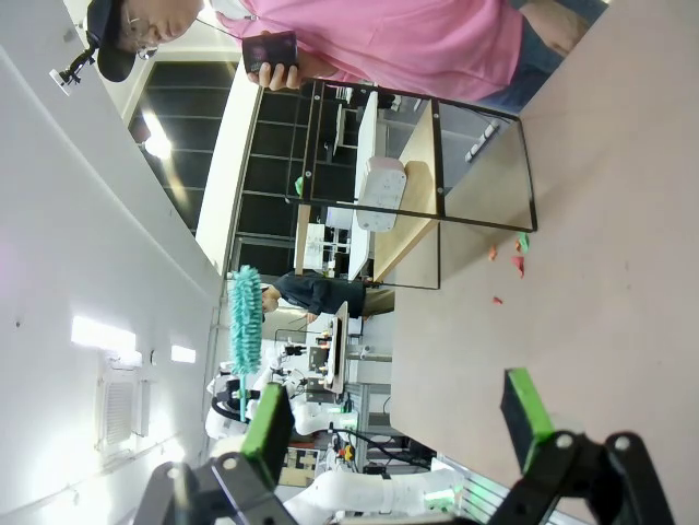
| lens-to-spot at pixel <39, 199> distance | 163cm |
| more distant of the spot at pixel <62, 413> / the spot at pixel <536, 316> | the spot at pixel <62, 413> |
| extra camera distance the spot at pixel <282, 114> compared to the spot at pixel <131, 162> | 274cm |
| farther from lens, the spot at pixel <63, 300> or the spot at pixel <163, 409> | the spot at pixel <163, 409> |
